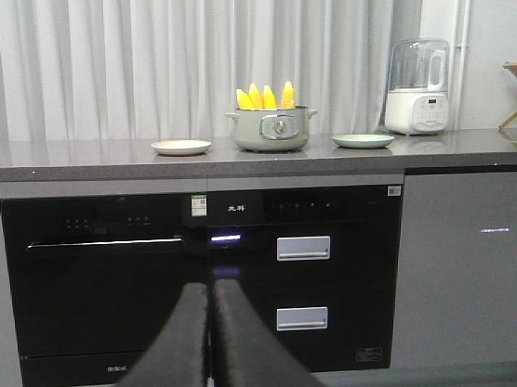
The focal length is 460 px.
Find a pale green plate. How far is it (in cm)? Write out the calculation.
Location: (363, 140)
Edge pixels: (334, 141), (391, 141)
Apparent size = 391 - 334 = 57 px
Physical size ≈ 17.3 cm
Depth = focal length * physical size / apparent size = 460 * 17.3 / 57 = 139.6 cm
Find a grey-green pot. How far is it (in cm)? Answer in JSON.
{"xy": [269, 129], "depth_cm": 137.8}
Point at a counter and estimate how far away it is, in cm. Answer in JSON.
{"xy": [220, 161], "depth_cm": 131.6}
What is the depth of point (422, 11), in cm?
186.8
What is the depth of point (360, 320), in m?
1.462
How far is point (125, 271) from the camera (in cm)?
135.2
